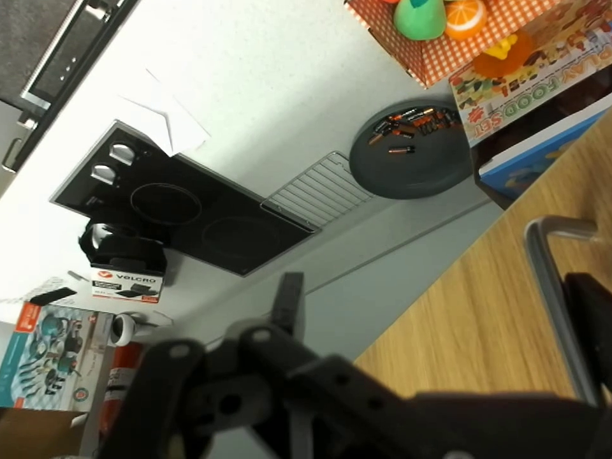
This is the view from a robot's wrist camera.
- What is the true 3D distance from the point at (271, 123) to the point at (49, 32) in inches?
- About 55.6 inches.
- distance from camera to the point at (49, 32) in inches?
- About 72.4 inches.
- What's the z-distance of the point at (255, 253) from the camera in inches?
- About 50.9 inches.
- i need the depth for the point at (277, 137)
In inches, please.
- About 36.6 inches.
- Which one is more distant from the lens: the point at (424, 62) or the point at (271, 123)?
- The point at (271, 123).
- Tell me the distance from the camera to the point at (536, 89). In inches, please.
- About 25.5 inches.
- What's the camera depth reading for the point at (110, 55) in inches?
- About 30.5 inches.
